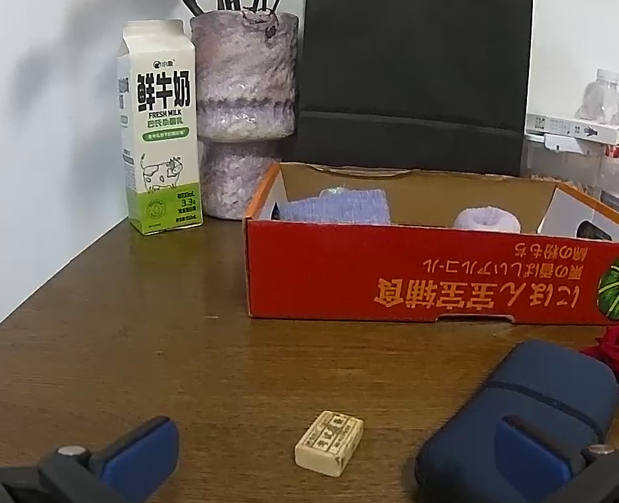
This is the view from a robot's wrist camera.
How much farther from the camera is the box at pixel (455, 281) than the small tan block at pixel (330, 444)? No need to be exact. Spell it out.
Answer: Five inches
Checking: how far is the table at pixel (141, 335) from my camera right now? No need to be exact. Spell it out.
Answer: Thirteen inches
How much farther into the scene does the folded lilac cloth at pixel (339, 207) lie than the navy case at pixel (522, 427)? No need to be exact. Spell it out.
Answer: Twelve inches
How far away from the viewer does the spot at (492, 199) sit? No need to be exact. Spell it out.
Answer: Twenty-one inches
